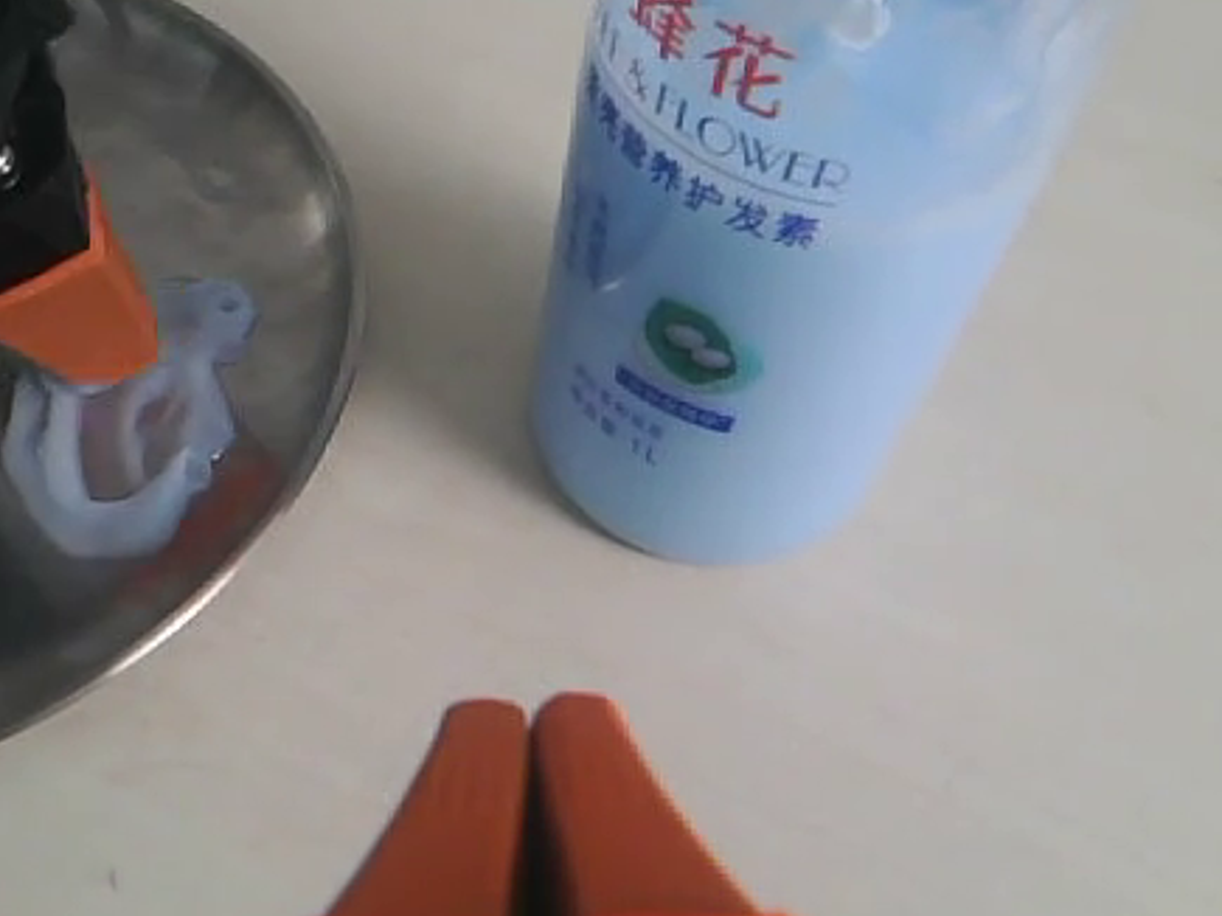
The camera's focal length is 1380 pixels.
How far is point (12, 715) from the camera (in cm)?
29.2
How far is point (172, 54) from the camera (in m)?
0.40
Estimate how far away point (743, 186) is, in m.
0.23
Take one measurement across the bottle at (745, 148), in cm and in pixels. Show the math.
True size: about 8.1 cm
Edges: (578, 119), (1032, 199)
Size in the image = sqrt((1032 - 578)^2 + (199 - 119)^2) = 461 px
